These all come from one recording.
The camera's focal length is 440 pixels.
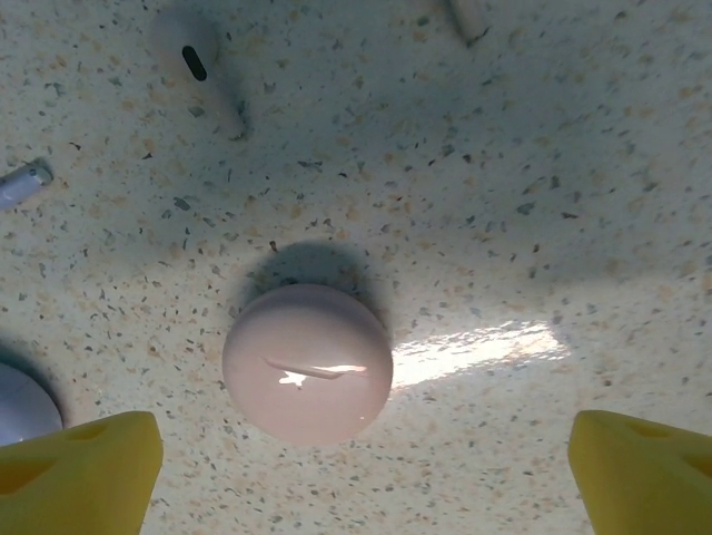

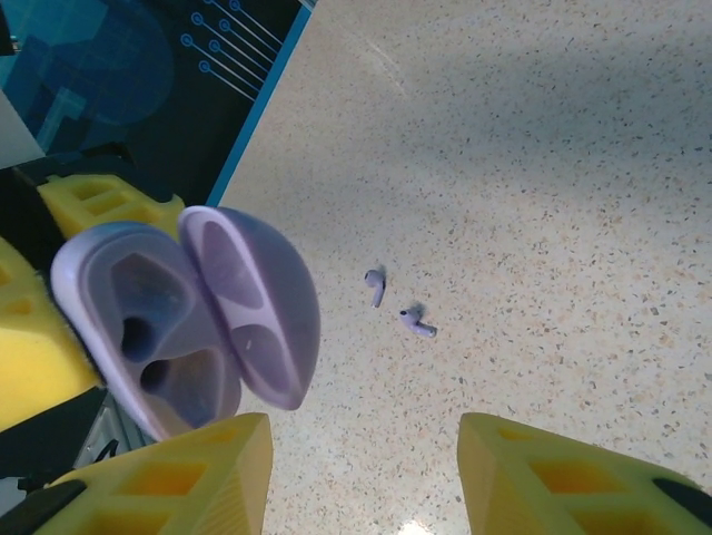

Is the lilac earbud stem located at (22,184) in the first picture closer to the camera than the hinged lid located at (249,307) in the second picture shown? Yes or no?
no

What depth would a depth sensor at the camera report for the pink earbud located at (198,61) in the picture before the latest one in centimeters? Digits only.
10.2

